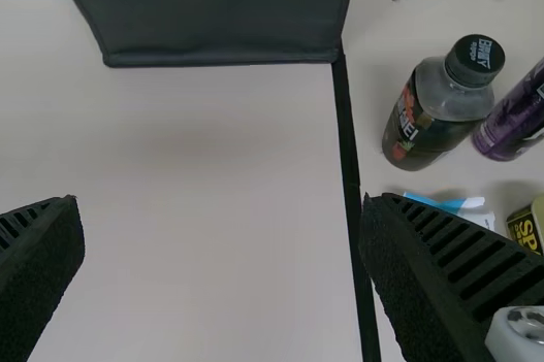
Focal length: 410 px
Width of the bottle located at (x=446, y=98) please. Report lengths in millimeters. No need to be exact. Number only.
75
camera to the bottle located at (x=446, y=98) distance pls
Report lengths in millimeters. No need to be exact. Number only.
343
